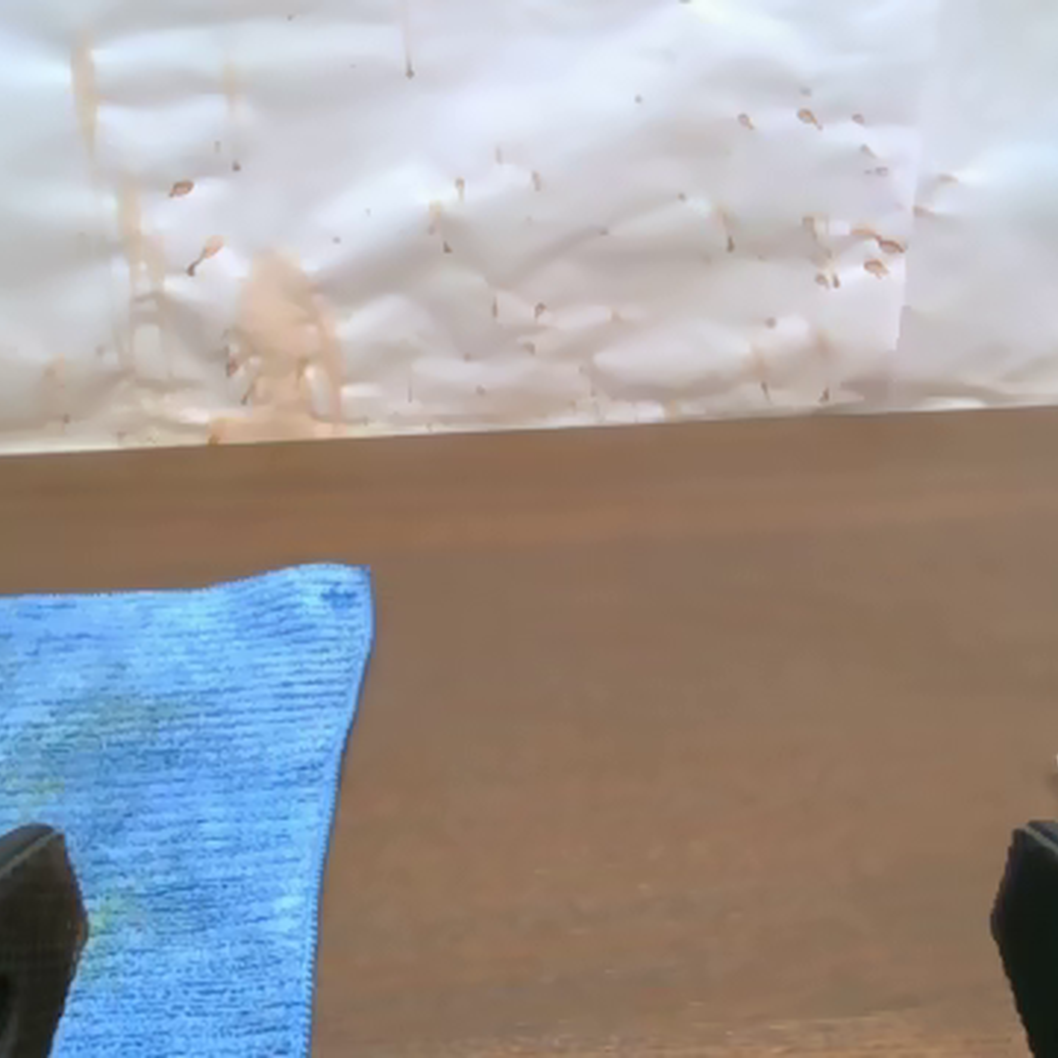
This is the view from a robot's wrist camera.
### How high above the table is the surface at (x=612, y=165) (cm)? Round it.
Roughly 16 centimetres.

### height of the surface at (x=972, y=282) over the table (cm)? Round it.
Roughly 8 centimetres.

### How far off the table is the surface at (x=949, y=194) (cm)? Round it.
Roughly 14 centimetres.

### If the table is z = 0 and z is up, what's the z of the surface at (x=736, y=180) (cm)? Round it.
Roughly 15 centimetres.

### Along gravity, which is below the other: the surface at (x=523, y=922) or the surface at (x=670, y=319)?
The surface at (x=523, y=922).

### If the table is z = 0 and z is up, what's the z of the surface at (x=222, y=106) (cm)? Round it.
Roughly 20 centimetres.

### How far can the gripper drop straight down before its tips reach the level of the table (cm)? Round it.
Roughly 18 centimetres.

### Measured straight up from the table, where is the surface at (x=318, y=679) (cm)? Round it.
Roughly 0 centimetres.

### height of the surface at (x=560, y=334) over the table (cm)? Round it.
Roughly 6 centimetres.

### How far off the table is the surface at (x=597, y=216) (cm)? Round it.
Roughly 13 centimetres.

